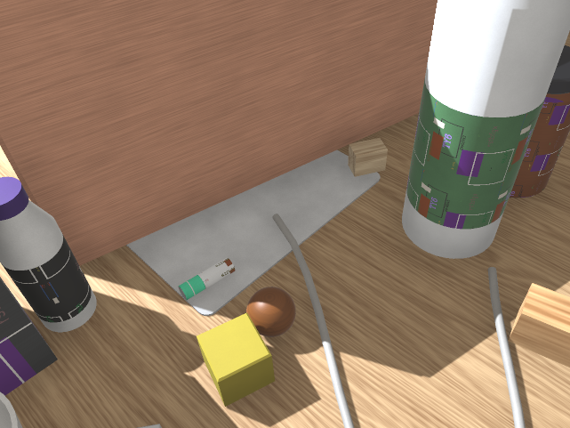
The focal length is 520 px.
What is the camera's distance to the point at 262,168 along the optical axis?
1.771ft

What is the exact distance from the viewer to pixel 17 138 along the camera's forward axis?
38.2cm

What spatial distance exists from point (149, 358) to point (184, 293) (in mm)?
59

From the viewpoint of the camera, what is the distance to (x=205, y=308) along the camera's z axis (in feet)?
1.463

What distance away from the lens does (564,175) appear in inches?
21.39

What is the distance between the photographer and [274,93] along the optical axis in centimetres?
48.8

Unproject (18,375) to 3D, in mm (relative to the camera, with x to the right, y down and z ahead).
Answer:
(-204, 124, 399)

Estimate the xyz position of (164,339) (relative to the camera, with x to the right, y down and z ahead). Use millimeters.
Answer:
(-99, 103, 429)

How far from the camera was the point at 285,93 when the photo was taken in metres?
0.495

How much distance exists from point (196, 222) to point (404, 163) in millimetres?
233

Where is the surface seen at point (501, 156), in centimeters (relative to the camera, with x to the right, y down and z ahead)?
(16.2, -4.3, 38.8)

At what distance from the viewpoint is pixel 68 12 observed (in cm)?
34.9

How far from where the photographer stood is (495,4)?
311 millimetres

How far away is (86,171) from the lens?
0.429 metres

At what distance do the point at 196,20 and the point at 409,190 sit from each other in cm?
23.0

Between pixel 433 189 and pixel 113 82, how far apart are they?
0.267m
